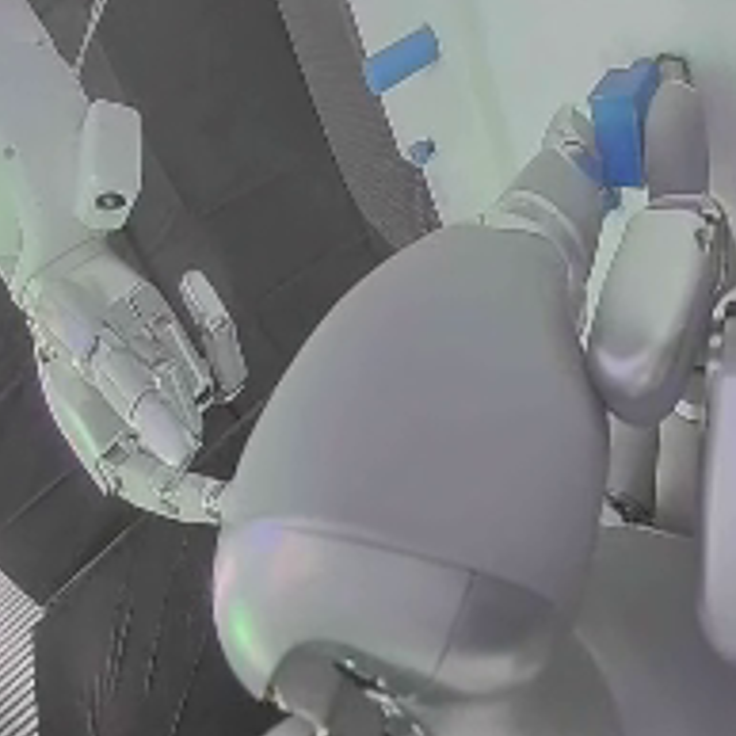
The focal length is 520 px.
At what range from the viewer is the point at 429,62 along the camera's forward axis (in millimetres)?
230

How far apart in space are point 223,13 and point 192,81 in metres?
0.124

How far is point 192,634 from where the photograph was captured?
1.094 meters

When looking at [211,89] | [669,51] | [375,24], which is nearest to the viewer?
[669,51]

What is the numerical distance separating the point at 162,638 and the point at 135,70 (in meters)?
0.928

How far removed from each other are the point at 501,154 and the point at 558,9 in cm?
8.8

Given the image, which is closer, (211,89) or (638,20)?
(638,20)

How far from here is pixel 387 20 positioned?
272 millimetres

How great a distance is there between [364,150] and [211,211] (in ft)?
2.270

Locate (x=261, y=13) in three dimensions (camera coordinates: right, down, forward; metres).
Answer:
(-0.250, -0.547, 0.963)

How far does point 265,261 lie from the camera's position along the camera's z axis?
48.39 inches

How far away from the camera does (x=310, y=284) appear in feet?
4.273

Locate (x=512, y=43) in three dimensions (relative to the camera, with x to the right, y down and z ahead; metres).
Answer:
(0.054, -0.105, 0.187)

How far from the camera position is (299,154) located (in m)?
1.136

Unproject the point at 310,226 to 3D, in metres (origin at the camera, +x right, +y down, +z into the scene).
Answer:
(-0.141, -0.259, 1.232)

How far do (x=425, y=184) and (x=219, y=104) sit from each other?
2.561ft

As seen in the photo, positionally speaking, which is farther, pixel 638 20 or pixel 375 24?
pixel 375 24

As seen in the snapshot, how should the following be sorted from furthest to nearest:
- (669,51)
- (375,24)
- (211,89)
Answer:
(211,89), (375,24), (669,51)

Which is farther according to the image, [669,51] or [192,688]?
[192,688]

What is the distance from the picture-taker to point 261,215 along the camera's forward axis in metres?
1.175

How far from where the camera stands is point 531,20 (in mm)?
167

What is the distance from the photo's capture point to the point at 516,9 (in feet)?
0.563

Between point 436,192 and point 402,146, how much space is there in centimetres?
3.8
